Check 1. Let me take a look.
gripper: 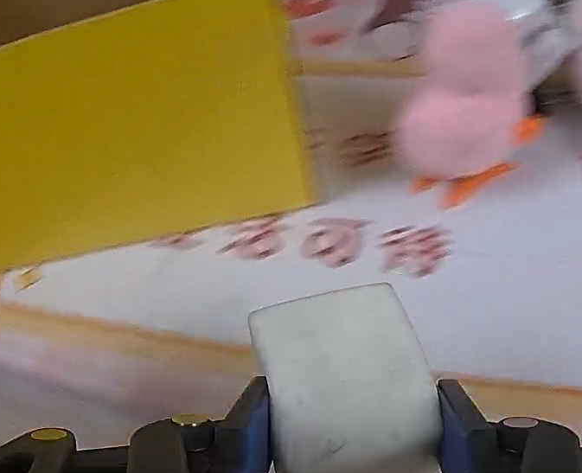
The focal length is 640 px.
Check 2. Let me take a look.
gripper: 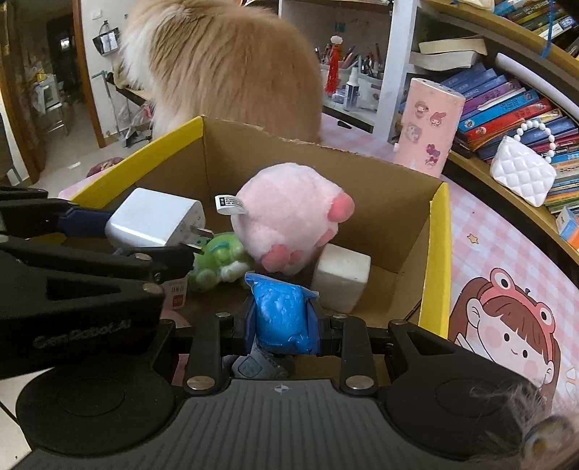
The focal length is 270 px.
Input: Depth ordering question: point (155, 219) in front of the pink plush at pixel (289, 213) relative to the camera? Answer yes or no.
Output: Yes
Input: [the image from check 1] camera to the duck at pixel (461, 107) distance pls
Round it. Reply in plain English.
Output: Its depth is about 25 centimeters.
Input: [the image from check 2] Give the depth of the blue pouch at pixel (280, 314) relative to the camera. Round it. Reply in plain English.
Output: Roughly 13 centimeters from the viewpoint.
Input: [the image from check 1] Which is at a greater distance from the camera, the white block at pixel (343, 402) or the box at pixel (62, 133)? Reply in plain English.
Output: Farther: the box
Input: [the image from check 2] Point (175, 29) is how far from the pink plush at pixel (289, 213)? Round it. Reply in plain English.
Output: That's roughly 30 centimeters.
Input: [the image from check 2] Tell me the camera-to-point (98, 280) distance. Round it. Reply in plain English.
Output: Maybe 7 centimeters.
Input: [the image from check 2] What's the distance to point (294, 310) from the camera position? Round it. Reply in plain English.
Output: It's roughly 13 centimeters from the lens.
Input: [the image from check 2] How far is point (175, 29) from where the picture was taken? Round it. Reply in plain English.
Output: Somewhere near 25 centimeters.
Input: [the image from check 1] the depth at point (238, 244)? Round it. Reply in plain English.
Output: 29 centimeters or so.
